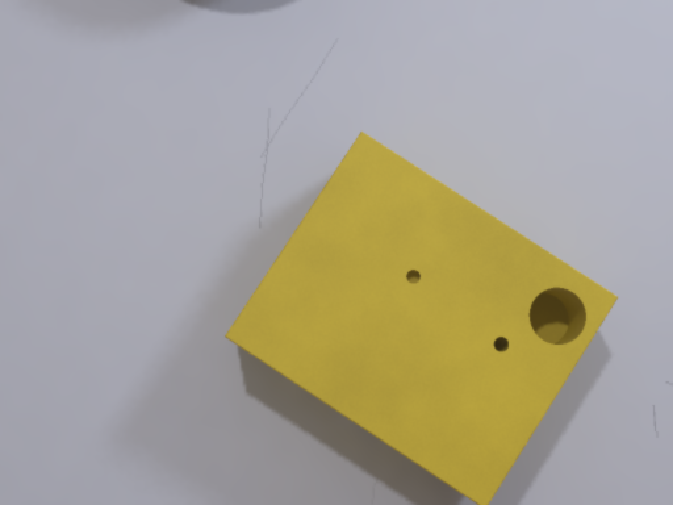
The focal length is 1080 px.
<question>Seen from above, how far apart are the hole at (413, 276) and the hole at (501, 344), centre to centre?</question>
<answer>~4.4 centimetres</answer>
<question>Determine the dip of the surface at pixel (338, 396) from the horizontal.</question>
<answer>~0°</answer>
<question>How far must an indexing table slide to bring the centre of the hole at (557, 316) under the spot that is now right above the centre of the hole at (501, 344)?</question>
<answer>~2.5 centimetres</answer>
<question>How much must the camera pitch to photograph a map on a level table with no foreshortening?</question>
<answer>~6°</answer>
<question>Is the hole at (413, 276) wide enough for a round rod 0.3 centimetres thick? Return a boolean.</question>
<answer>true</answer>
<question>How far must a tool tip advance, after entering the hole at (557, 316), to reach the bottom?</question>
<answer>~3.1 centimetres</answer>
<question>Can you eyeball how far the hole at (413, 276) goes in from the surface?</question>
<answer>~0.6 centimetres</answer>
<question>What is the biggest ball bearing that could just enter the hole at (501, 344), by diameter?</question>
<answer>~0.6 centimetres</answer>
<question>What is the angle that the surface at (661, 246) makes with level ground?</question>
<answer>~0°</answer>
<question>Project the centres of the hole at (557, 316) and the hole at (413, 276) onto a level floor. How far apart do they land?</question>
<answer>~5.9 centimetres</answer>
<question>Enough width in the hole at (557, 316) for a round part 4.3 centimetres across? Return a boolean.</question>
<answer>false</answer>
